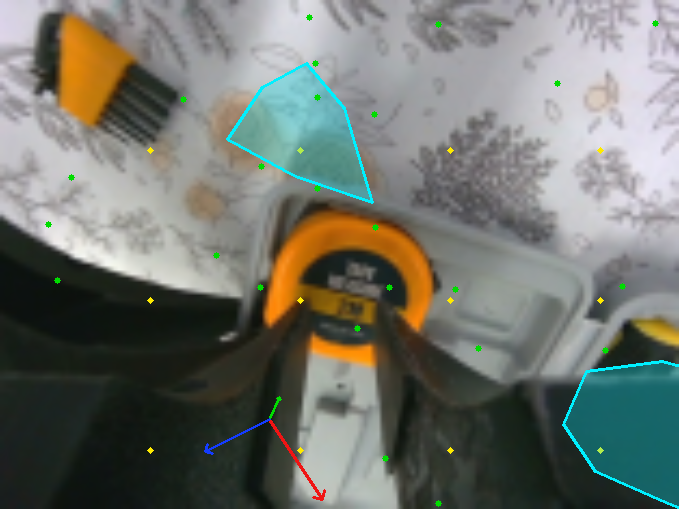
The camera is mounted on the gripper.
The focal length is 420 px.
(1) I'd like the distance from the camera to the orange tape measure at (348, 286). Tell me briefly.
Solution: About 14.7 cm.
